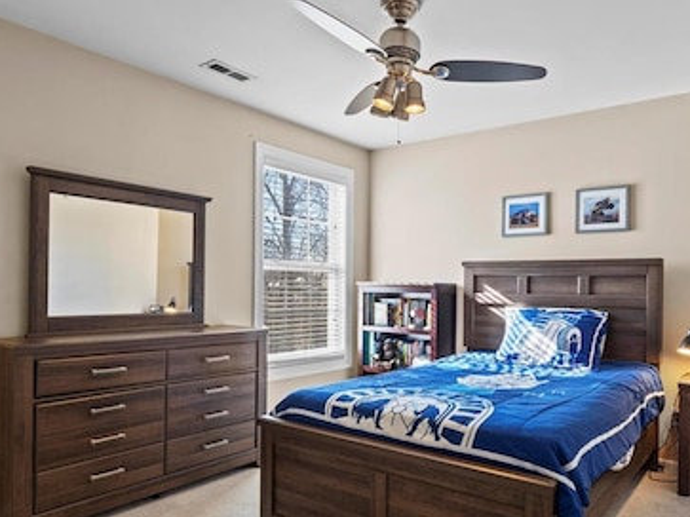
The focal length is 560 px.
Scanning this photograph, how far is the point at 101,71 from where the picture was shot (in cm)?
361

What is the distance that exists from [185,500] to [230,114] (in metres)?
2.65

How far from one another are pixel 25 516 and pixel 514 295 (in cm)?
332

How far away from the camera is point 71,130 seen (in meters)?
3.47

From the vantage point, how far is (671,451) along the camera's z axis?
3537 millimetres

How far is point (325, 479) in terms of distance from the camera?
2.52 metres

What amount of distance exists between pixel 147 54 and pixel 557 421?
3.08 m

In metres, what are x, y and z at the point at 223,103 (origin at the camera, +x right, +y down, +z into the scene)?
(-0.84, -1.10, 4.24)

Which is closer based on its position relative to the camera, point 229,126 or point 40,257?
point 40,257

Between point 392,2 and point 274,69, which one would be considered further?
point 274,69

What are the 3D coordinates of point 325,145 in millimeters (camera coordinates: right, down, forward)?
(-139, -984, 5041)

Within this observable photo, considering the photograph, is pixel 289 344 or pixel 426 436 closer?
pixel 426 436

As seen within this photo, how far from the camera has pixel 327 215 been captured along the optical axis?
516 centimetres

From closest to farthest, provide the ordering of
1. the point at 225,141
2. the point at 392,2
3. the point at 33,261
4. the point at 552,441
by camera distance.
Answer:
the point at 552,441 < the point at 392,2 < the point at 33,261 < the point at 225,141

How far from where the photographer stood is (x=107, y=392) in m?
3.05

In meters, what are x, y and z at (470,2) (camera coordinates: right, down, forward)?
(0.61, -1.21, 2.67)

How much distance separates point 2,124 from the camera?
3.22 metres

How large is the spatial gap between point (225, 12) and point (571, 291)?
286cm

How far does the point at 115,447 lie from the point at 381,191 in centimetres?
326

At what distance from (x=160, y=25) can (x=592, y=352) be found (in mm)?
3144

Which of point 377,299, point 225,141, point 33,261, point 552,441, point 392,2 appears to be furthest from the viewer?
point 377,299

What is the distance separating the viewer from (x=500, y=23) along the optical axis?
285cm

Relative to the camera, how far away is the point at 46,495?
2.81 metres
